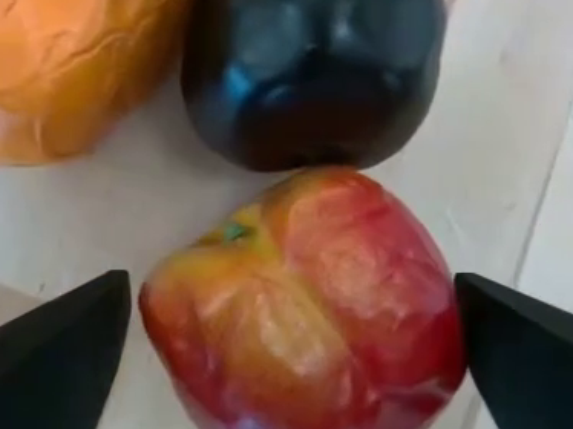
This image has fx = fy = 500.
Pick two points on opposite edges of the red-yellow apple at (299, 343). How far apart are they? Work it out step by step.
Actual span ≈ 5.8 cm
Opposite edges: (189, 417), (439, 250)
Span in pixels = sqrt((439 - 189)^2 + (417 - 250)^2) = 301 px
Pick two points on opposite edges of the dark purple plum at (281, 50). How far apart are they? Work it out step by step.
Actual span ≈ 5.4 cm
Opposite edges: (184, 50), (442, 50)
Span in pixels = 442 - 184 = 258 px
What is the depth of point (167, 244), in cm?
13.5
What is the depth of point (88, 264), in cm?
13.3
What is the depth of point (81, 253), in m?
0.13
